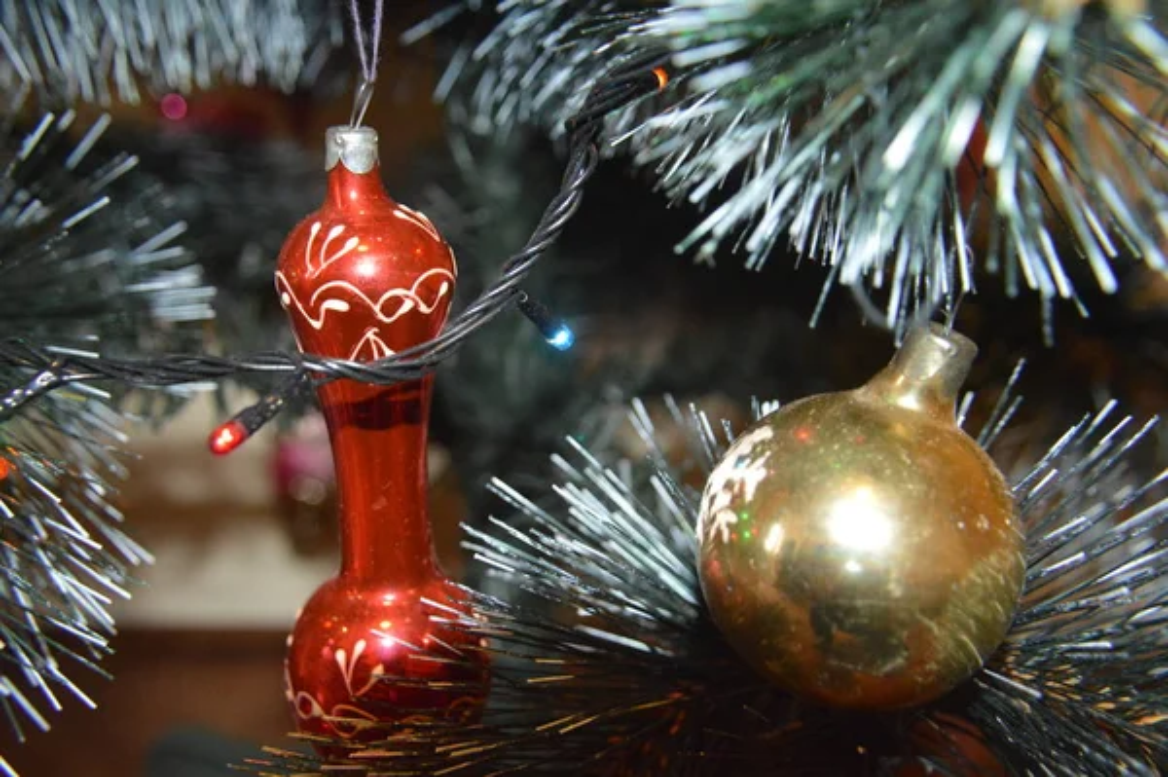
The surface at column 281, row 41 vs the shiny golden bauble: is the first one farther from the camera? Write 1 for yes and 0 for no.
1
What's the z-distance of the surface at column 882, row 513 from the camera? No need to be exact.
236 millimetres
Report the depth value at the surface at column 812, row 499. No need to be exact.
238 millimetres
